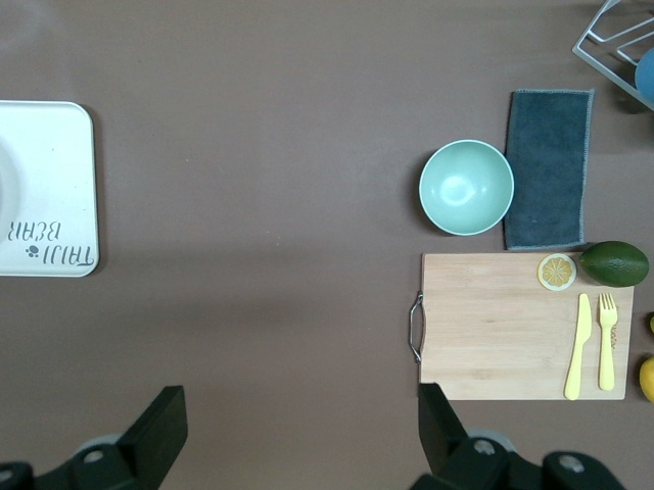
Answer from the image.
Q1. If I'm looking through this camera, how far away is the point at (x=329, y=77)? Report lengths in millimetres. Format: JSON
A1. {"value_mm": 580}

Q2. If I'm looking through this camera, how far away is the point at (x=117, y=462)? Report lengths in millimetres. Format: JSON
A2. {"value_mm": 101}

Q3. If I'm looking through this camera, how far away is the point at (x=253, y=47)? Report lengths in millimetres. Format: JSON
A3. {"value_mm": 575}

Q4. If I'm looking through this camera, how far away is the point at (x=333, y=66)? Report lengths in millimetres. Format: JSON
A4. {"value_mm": 578}

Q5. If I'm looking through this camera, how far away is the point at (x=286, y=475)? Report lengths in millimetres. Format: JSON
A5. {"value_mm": 654}

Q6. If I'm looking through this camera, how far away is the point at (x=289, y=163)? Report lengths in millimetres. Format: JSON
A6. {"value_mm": 595}

